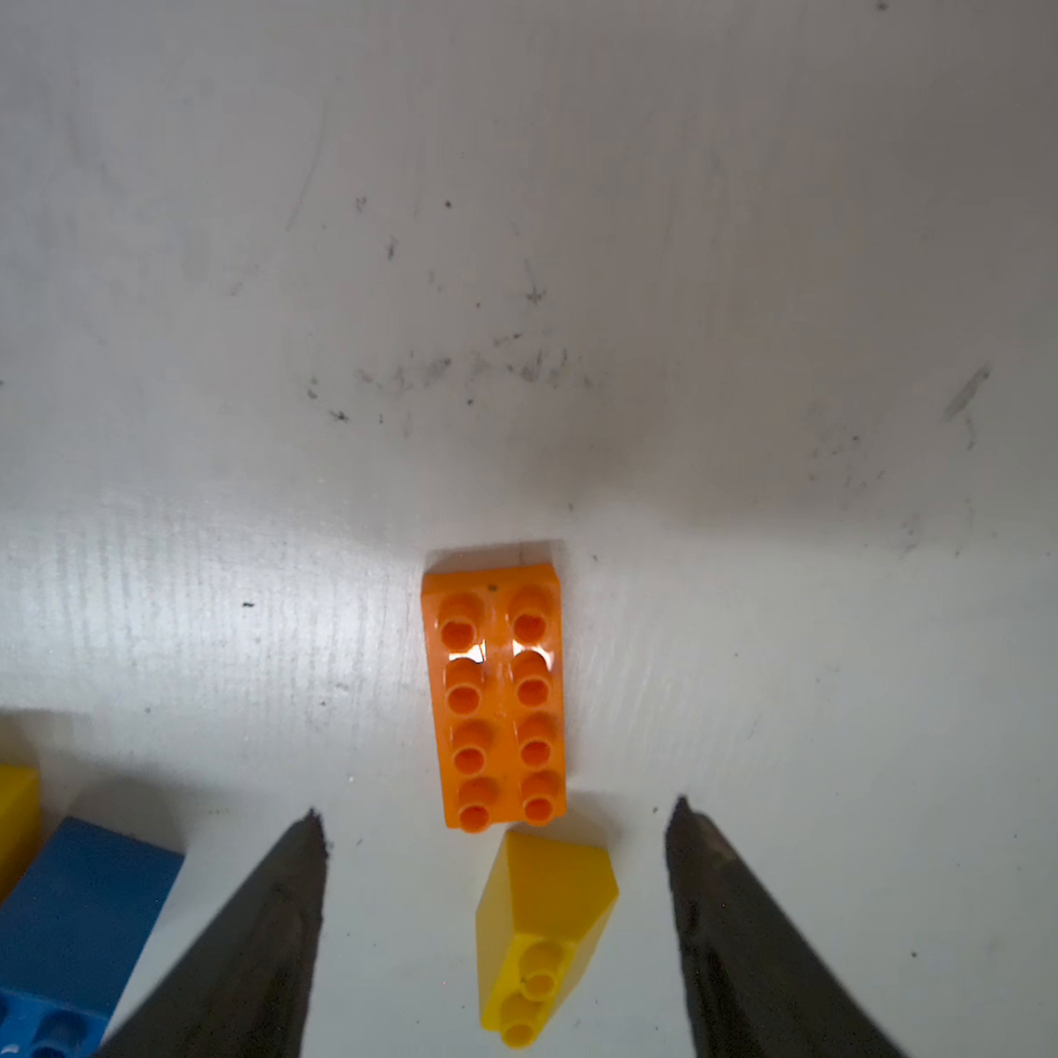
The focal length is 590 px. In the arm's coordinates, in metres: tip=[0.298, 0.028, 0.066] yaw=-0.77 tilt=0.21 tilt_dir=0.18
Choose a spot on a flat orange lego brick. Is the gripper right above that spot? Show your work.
Flat orange lego brick: pixel (494, 696)
Spot straight below the gripper: (465, 694)
Offset right in the image ≈ 0.008 m
Offset up in the image ≈ -0.004 m
Image right, in the arm's axes = (cos(yaw), sin(yaw)) = (cos(-0.77), sin(-0.77)) = (0.718, -0.696)
Image up, in the arm's axes = (-sin(yaw), cos(yaw)) = (0.696, 0.718)
Move = offset right × image right + offset up × image up = 0.008 × (0.718, -0.696) + (-0.004) × (0.696, 0.718) = (0.003, -0.008) m
Target = tip + move = (0.298, 0.028) + (0.003, -0.008) = (0.301, 0.020) m
Length of the move = √(0.003² + (-0.008)²) = 0.009 m
Lined up (within 0.02 m)? 0.009 < 0.02, so yes
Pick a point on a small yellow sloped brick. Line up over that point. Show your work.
Small yellow sloped brick: pixel (547, 918)
Spot straight below the gripper: (465, 694)
Offset right in the image ≈ 0.021 m
Offset up in the image ≈ -0.059 m
Image right, in the arm's axes = (cos(yaw), sin(yaw)) = (cos(-0.77), sin(-0.77)) = (0.718, -0.696)
Image up, in the arm's axes = (-sin(yaw), cos(yaw)) = (0.696, 0.718)
Move = offset right × image right + offset up × image up = 0.021 × (0.718, -0.696) + (-0.059) × (0.696, 0.718) = (-0.026, -0.057) m
Target = tip + move = (0.298, 0.028) + (-0.026, -0.057) = (0.272, -0.029) m
Length of the move = √((-0.026)² + (-0.057)²) = 0.063 m
Lined up before the move (within 0.02 m)? 0.063 ≥ 0.02, so no
